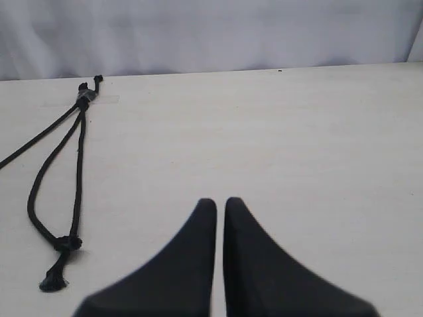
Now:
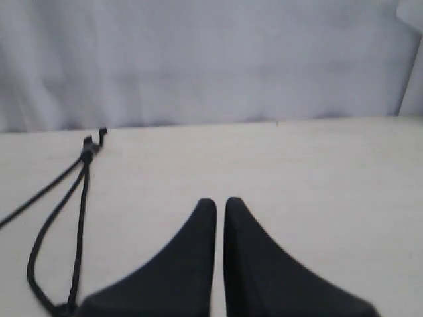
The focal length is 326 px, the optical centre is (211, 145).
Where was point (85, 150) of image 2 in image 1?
[81, 96]
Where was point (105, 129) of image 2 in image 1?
[100, 76]
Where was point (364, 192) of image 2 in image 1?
[367, 136]
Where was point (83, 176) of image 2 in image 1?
[79, 122]
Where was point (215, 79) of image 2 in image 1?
[214, 22]
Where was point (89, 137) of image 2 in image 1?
[84, 84]
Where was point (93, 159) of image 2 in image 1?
[89, 106]
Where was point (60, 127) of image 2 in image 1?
[54, 75]
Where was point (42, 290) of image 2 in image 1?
[42, 228]
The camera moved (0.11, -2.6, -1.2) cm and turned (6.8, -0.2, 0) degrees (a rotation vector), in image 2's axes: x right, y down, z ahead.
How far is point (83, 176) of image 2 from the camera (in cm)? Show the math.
Same point in image 1: (79, 122)
Lens distortion: small
With the camera's turn undone = (79, 122) rotated by (-6.8, 0.2, 0) degrees = (80, 161)
Parallax in y = 161 - 176 = -15 px
Pixels from centre = 161 - 145 = 16 px
Depth = (focal length × move down - pixels from centre × move ahead) / parallax = (326 × (-2.6) - 16 × (-1.2)) / (-15) = (-847.6 - (-19.2)) / (-15) = -828.4 / (-15) = 55.2 cm
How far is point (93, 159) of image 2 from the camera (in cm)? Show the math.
Same point in image 1: (89, 106)
Lens distortion: small
With the camera's turn undone = (89, 106) rotated by (-6.8, 0.2, 0) degrees = (91, 145)
Parallax in y = 145 - 159 = -14 px
Pixels from centre = 145 - 145 = 0 px
Depth = (focal length × move down - pixels from centre × move ahead) / parallax = (326 × (-2.6) - 0 × (-1.2)) / (-14) = (-847.6 - 0) / (-14) = -847.6 / (-14) = 60.5 cm
